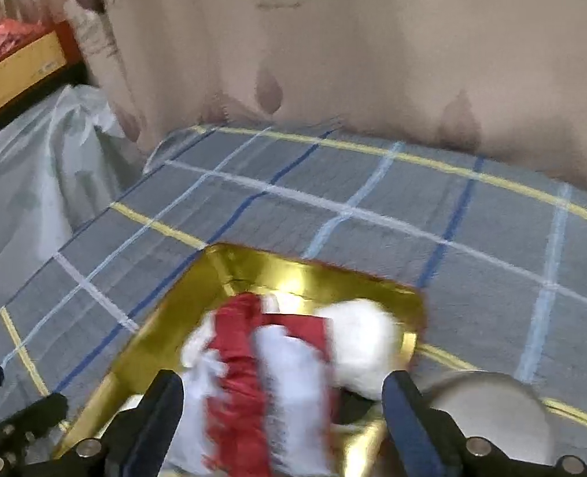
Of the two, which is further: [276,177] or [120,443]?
[276,177]

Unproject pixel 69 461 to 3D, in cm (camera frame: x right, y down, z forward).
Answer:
(-5.3, 5.1, 5.9)

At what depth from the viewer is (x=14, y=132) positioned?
0.613 meters

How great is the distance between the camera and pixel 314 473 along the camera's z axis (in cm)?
12.9

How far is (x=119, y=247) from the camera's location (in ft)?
1.285

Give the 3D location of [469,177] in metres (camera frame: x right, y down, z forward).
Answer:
(0.195, -0.072, 0.358)

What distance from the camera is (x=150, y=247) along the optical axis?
378 mm

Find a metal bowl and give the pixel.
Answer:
[483, 429]

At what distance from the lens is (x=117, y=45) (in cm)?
47.3

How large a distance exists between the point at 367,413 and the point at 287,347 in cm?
7.5

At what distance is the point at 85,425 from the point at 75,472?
174mm

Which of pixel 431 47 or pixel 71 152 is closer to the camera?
pixel 431 47

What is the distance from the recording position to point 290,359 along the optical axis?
16.5cm

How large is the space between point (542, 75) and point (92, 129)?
890 millimetres

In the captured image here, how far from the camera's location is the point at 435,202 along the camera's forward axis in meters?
0.347

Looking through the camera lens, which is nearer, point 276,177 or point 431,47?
point 431,47

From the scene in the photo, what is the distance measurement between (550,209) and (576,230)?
0.036m

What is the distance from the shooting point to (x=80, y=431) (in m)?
0.181
